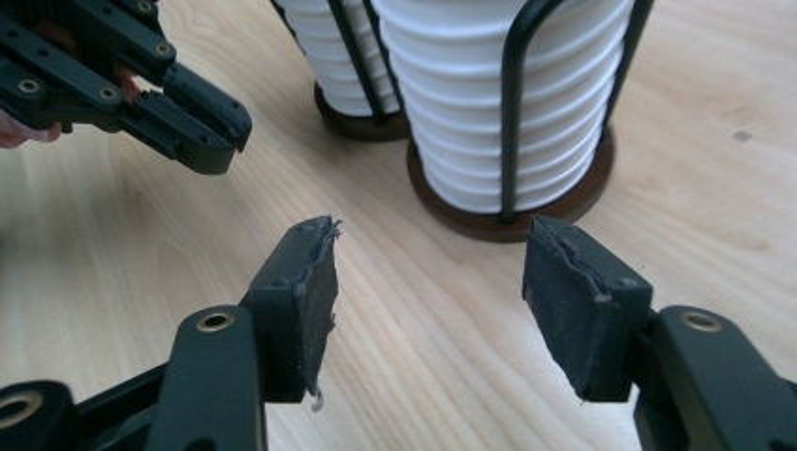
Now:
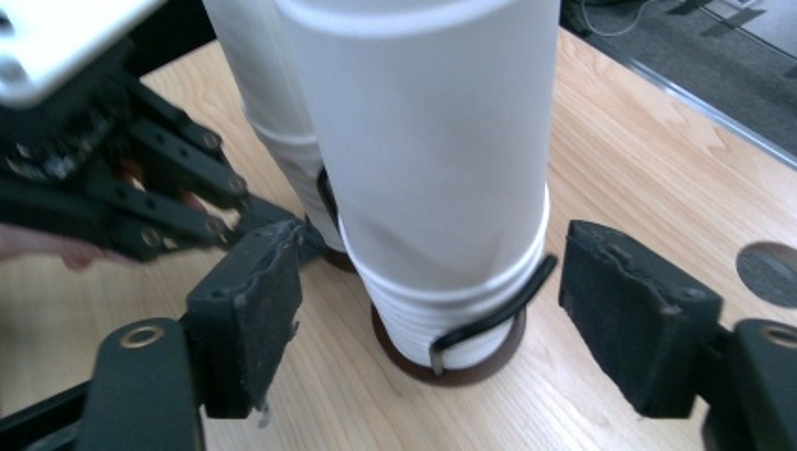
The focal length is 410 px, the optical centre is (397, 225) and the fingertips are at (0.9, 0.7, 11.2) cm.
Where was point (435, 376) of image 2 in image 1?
[504, 223]
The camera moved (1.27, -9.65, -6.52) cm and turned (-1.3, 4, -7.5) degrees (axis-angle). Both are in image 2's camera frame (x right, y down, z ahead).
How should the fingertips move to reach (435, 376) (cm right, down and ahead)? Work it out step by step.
In image 1: (504, 223)
Lens distortion: small
With the camera's turn undone = (504, 223) rotated by (1.3, -4, 7.5) degrees = (474, 226)
Disparity in y = 226 - 376 = -150 px
Pixels from centre = 226 - 225 = 1 px
Depth = (focal length · move down - pixels from centre · move ahead) / disparity = (410 · (-9.65) - 1 · (-6.52)) / (-150) = (-3956.5 - (-6.52)) / (-150) = -3949.98 / (-150) = 26.3 cm
Right of the camera = (x - centre x) · depth / focal length = (435 - 397) · 26.3 / 410 = 2.4 cm
Down from the camera = (y - centre y) · depth / focal length = (376 - 225) · 26.3 / 410 = 9.7 cm
From the fingertips = (right, down, depth) - fingertips = (2.4, 9.7, 26.3) - (0.9, 0.7, 11.2) = (1.5, 9.0, 15.1) cm
Between the fingers? no
